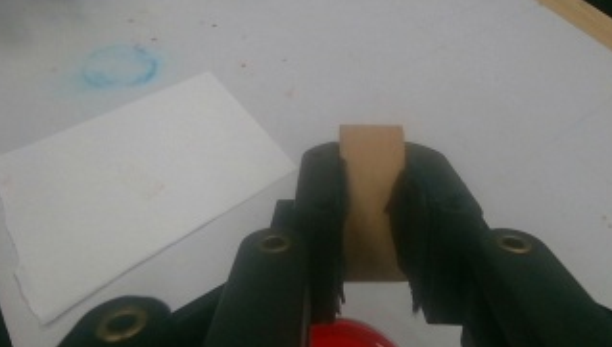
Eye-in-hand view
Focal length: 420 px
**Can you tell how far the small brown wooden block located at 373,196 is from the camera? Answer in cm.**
The camera is 9.6 cm from the small brown wooden block located at 373,196.

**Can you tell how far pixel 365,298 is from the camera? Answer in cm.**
The camera is 21.9 cm from pixel 365,298.

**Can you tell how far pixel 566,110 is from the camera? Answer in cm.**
The camera is 31.8 cm from pixel 566,110.

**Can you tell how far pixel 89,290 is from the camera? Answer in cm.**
The camera is 21.1 cm from pixel 89,290.

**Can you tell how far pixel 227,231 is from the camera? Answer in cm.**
The camera is 23.5 cm from pixel 227,231.

